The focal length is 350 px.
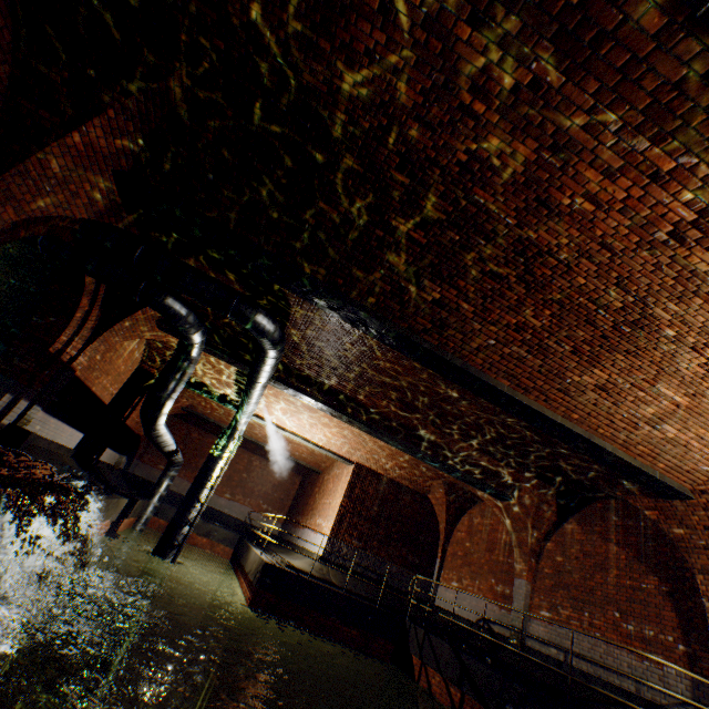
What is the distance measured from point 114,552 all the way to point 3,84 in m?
16.2

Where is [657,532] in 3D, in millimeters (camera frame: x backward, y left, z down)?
(-8453, -7225, 4240)

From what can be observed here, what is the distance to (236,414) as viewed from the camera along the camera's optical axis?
14.1m

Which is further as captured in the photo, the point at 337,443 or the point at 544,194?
the point at 337,443

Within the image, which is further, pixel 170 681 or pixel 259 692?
pixel 170 681

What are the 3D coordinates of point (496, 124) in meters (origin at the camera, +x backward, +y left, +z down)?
(-3.43, -1.38, -2.22)

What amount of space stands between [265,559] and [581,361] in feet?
33.7

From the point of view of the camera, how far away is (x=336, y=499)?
1506cm

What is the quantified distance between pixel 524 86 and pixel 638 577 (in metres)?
10.6

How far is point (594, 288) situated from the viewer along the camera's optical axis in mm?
4594

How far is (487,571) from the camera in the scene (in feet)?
40.8

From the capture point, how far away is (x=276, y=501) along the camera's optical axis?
74.4 ft

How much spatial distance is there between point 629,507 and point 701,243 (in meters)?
8.48

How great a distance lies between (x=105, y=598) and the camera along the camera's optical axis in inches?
646

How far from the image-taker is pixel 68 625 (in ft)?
39.9

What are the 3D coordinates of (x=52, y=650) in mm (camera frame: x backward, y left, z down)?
(-10898, 9281, 9110)

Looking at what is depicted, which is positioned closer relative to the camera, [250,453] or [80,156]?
[80,156]

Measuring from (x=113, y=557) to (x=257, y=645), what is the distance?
8767 millimetres

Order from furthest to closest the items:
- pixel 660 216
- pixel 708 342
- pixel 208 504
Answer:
pixel 208 504 → pixel 708 342 → pixel 660 216

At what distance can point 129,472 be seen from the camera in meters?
19.2

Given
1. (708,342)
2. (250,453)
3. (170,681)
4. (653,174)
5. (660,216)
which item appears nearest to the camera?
(653,174)

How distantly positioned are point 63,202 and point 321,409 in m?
7.52

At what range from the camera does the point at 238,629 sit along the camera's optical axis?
992cm
